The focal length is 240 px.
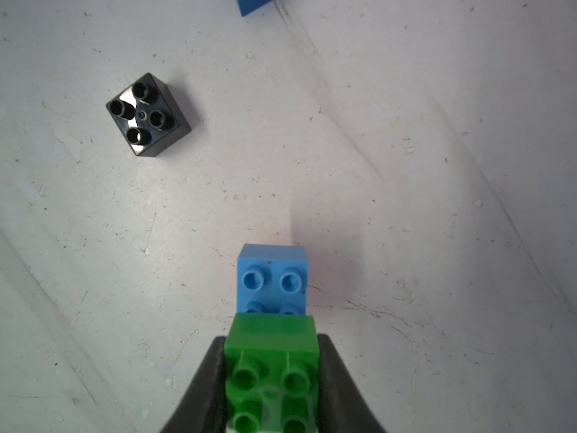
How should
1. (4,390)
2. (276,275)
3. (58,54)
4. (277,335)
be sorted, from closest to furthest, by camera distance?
(277,335)
(276,275)
(58,54)
(4,390)

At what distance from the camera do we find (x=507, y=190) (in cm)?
16.4

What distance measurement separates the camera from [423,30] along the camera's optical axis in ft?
0.476

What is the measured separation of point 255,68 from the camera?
145 mm

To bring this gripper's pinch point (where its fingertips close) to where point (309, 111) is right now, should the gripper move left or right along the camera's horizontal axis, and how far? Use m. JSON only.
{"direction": "right", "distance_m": 0.020}

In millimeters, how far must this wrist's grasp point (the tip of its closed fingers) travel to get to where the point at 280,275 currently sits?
27

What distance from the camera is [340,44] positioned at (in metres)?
0.144

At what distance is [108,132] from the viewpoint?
14.8 cm

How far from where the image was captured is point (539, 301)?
0.178m

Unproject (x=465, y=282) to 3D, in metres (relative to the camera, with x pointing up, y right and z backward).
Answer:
(-0.041, 0.117, -0.174)

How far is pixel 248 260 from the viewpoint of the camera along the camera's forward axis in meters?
0.101

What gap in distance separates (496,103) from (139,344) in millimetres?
282

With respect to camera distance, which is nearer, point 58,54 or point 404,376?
point 58,54

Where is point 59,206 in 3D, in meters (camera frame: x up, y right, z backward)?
(0.006, -0.160, -0.156)

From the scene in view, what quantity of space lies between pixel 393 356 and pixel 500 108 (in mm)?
164

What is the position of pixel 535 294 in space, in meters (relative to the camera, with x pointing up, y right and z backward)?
(-0.049, 0.163, -0.177)

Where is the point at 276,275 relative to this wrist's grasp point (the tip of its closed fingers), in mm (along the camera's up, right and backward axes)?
(26, 2, -6)

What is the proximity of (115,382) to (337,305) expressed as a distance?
0.592ft

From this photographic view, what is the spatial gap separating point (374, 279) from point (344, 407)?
11.7 cm

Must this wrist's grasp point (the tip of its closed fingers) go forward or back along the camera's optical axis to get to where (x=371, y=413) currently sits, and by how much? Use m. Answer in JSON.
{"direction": "back", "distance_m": 0.033}

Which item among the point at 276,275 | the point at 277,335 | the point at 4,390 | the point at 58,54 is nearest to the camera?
the point at 277,335

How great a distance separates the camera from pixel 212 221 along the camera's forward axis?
0.528ft

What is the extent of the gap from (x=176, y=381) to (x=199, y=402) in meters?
0.154

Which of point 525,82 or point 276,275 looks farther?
point 525,82

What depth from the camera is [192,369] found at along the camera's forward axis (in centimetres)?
18.1

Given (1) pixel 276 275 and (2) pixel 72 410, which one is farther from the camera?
(2) pixel 72 410

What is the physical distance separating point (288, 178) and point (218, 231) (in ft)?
0.188
